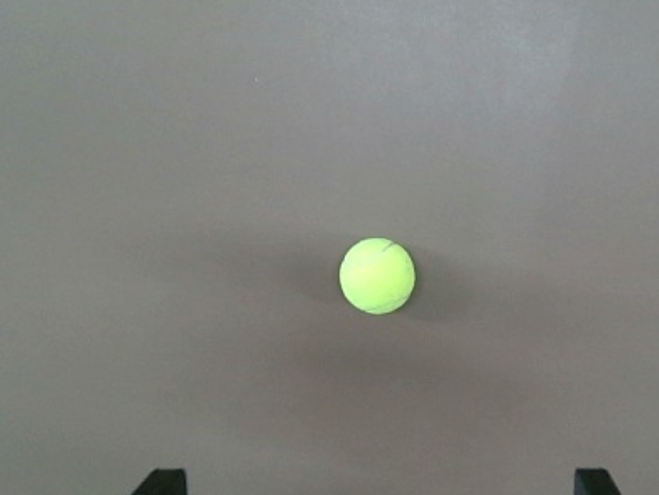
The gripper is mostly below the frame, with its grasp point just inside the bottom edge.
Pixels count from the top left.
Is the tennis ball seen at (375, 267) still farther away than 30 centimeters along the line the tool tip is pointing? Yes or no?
yes
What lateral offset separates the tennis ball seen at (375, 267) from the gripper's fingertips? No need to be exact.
left by 3 centimeters
